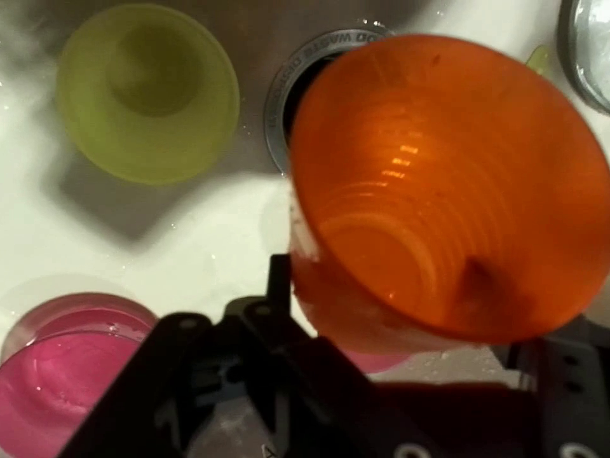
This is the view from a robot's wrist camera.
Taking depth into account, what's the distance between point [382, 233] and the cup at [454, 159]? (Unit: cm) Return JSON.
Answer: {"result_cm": 4.8}
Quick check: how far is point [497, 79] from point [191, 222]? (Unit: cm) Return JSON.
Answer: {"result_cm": 24.6}
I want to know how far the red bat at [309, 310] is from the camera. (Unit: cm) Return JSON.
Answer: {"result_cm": null}
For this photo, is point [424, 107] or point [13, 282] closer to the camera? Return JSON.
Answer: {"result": "point [424, 107]"}
